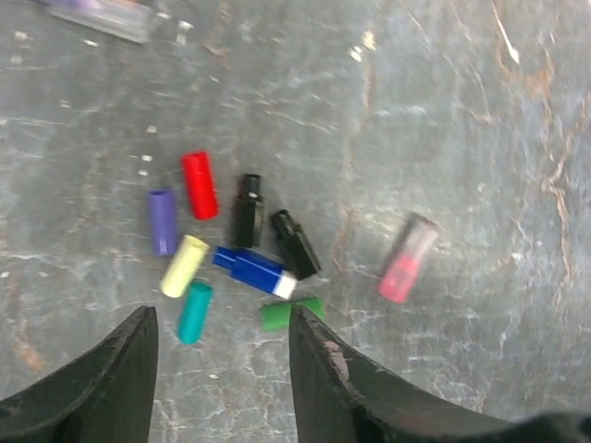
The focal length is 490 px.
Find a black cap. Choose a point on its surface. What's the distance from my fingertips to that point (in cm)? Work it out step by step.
Where the fingertips would meet: pixel (222, 316), depth: about 14.9 cm
Black cap: pixel (303, 264), depth: about 23.1 cm
Ahead = object depth - fingertip depth = 23.1 - 14.9 = 8.2 cm
Right of the fingertips: about 3.7 cm
Down from the fingertips: about -1.4 cm
Straight-line distance = sqrt(ahead^2 + right^2 + down^2) = sqrt(8.2^2 + 3.7^2 + (-1.4)^2) = 9.1 cm
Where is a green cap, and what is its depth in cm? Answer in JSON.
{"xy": [276, 312], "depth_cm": 24.5}
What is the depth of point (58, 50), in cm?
22.1
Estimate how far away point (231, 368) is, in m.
0.267
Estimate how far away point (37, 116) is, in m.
0.231
